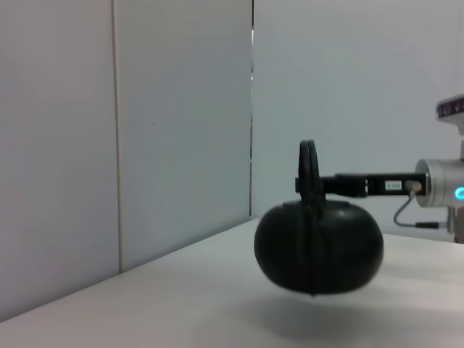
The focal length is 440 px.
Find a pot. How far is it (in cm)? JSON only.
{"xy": [318, 249], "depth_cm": 37.9}
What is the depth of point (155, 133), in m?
0.68
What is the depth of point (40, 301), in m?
0.52
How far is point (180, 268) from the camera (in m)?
0.64
